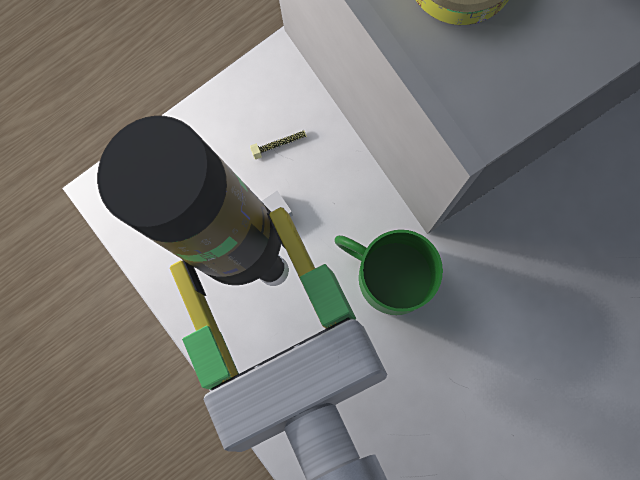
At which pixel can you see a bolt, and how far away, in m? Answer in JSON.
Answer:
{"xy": [287, 139], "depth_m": 0.989}

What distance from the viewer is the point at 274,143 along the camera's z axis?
3.242 feet

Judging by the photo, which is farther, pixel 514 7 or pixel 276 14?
pixel 276 14

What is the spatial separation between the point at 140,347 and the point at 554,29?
120.6 centimetres

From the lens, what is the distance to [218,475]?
1.65m

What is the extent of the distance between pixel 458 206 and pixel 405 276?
0.10 meters

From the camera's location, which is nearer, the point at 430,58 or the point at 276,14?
the point at 430,58

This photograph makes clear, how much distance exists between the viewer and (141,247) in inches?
38.93

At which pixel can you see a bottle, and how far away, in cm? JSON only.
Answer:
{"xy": [189, 202], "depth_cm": 54.2}

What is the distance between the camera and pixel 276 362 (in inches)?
25.01

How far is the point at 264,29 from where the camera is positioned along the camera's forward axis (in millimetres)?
1755

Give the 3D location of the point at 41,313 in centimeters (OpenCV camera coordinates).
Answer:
(-55.1, 14.5, 169.3)

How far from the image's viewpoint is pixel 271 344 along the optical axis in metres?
0.97

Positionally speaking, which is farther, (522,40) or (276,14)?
(276,14)

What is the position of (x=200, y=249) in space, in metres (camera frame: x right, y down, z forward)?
(-0.085, 0.007, 0.607)

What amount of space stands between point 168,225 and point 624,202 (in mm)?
622

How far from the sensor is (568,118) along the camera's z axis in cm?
97.9

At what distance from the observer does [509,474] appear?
0.95 m

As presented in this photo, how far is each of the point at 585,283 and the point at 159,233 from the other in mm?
579
